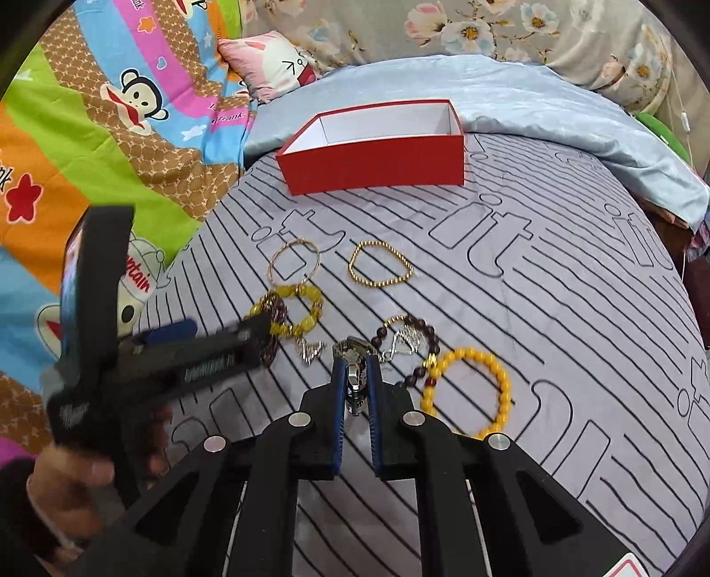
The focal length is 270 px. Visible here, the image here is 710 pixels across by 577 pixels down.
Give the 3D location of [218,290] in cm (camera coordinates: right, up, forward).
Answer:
(-15.0, 0.8, 27.2)

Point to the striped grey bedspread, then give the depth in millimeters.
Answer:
(555, 311), 175 millimeters

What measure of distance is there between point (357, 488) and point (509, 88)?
2.823 feet

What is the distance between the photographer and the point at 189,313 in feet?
0.860

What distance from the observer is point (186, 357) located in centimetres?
11.2

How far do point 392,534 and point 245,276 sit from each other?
0.872ft

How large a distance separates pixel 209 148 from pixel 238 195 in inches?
8.77

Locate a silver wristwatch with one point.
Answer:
[354, 355]

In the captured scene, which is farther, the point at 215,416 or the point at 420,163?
the point at 420,163

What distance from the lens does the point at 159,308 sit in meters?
0.279

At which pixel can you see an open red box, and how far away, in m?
[377,147], 0.273 m

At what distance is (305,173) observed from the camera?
32.1cm

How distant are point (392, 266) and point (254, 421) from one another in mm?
170

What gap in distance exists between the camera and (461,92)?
0.466 metres

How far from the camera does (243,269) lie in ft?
0.924

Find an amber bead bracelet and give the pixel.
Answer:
(471, 391)

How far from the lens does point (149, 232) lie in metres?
0.323

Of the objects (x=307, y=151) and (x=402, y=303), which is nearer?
(x=402, y=303)

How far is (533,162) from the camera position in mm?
300

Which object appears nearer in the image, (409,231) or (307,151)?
(409,231)

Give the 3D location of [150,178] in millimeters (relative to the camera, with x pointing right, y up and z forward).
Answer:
(-376, 219, 360)
